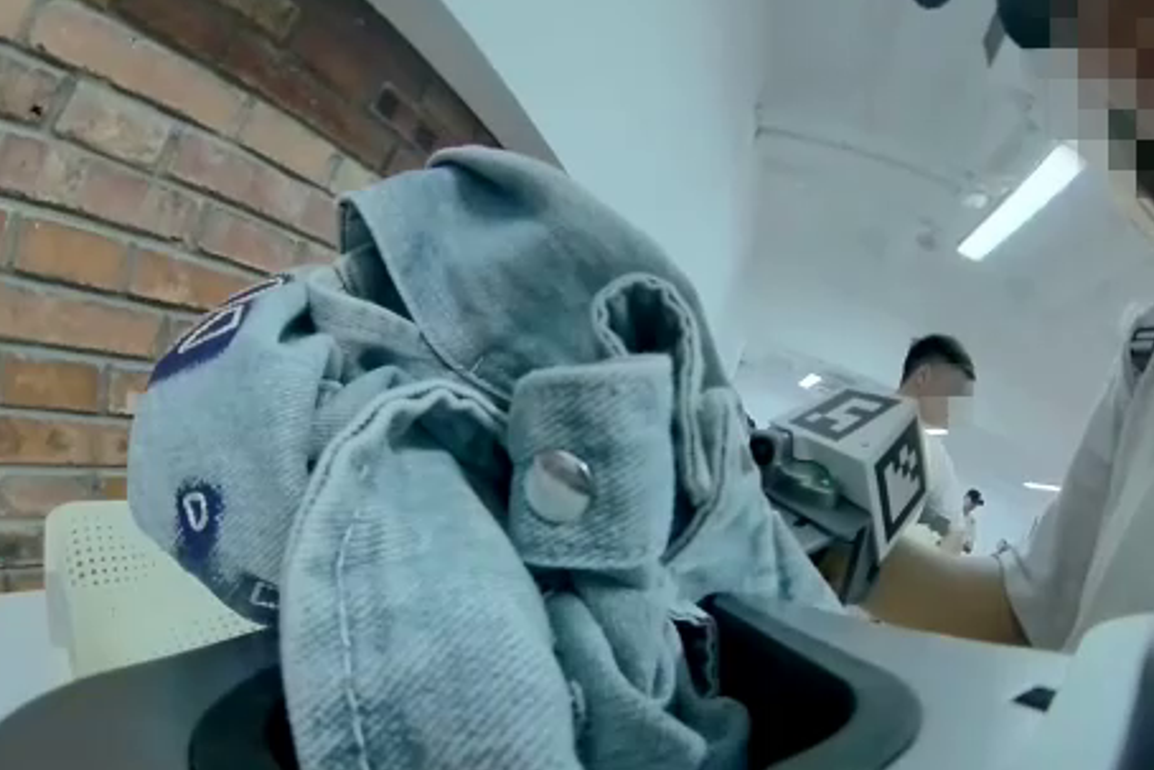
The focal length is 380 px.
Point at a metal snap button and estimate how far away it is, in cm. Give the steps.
Pixel: (563, 479)
Endpoints: (525, 470), (589, 502)
Span in pixels = sqrt((589 - 525)^2 + (502 - 470)^2) = 72 px
Actual span ≈ 1.5 cm
Distance = focal length * actual span / span in pixels = 380 * 1.5 / 72 = 7.9 cm
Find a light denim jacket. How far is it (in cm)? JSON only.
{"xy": [448, 545], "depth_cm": 7.1}
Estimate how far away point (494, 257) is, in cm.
9.9
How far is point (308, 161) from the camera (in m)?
0.328
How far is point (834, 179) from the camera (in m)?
2.008
